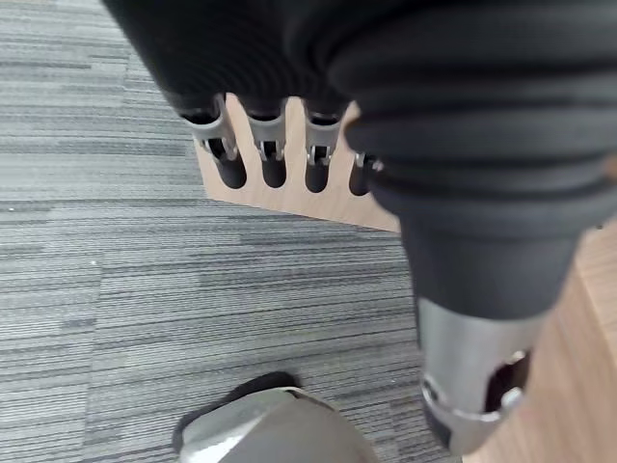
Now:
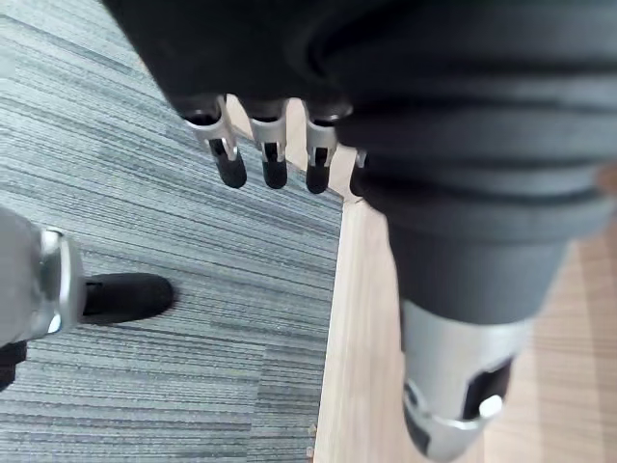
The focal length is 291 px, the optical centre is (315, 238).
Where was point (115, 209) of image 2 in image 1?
[228, 326]
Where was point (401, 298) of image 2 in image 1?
on the gripper
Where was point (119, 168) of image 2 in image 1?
[218, 289]
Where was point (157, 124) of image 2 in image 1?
[232, 238]
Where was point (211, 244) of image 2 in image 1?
[310, 325]
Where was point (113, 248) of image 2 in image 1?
[238, 360]
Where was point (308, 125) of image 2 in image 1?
on the gripper
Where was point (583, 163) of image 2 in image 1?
on the gripper
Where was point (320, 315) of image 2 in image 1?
hidden
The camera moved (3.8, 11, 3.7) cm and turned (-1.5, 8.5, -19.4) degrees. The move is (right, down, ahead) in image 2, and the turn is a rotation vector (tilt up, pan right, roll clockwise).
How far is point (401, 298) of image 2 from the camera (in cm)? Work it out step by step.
In image 1: it moves with the camera, so can't triangulate
Estimated depth ≈ 6.2 cm
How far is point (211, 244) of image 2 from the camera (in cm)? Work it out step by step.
In image 1: (310, 325)
Lens distortion: small
With the camera's turn undone = (310, 325) rotated by (1.5, -8.5, 19.4) degrees = (239, 305)
Shift in y = 305 - 244 = 61 px
Pixels from centre = 305 - 238 = 67 px
Depth = (focal length × move down - pixels from centre × move ahead) / shift = (291 × 11 - 67 × 3.7) / 61 = (3201 - 247.9) / 61 = 2953.1 / 61 = 48.4 cm
